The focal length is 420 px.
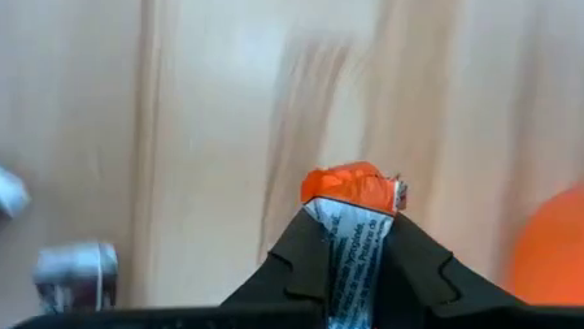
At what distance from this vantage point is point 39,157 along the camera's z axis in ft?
0.549

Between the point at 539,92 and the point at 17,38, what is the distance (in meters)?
0.244

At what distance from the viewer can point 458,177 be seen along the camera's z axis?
21.4cm

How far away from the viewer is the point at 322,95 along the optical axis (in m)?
0.191

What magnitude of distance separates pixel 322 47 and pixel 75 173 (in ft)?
0.380

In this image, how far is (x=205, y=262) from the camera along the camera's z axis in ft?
0.621

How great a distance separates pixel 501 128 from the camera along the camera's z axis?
0.710 feet

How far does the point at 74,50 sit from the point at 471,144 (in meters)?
0.187

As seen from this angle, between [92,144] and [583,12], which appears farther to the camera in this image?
[583,12]

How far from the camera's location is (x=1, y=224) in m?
0.166

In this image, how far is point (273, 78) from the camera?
0.184 meters

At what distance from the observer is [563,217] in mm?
214

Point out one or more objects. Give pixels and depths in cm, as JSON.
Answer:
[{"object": "orange-red candy", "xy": [348, 199], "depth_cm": 9.2}]

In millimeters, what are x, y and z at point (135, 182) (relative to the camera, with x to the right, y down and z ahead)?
(-65, 7, 177)

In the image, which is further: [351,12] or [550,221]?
[550,221]

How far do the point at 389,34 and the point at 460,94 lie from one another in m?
0.049

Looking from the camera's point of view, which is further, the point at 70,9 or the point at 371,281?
the point at 70,9

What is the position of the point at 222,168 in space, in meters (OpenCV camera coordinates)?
(-0.030, 0.002, 0.185)
